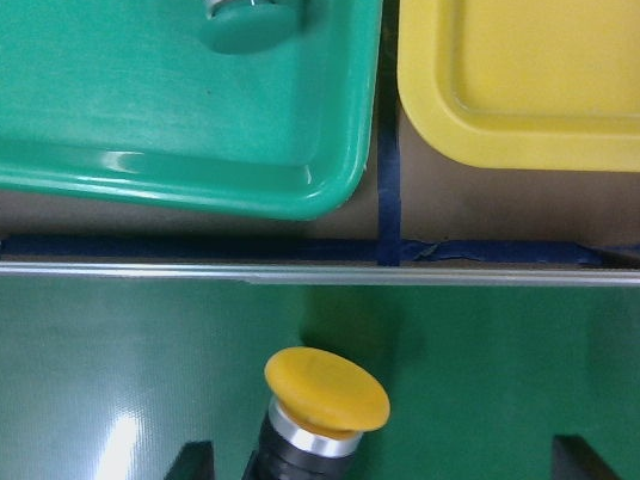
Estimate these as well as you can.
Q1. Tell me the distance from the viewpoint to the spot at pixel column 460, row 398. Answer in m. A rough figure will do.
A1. 0.18m

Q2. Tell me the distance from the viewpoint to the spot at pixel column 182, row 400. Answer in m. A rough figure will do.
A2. 0.19m

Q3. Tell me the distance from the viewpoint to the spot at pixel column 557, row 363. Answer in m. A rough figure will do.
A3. 0.18m

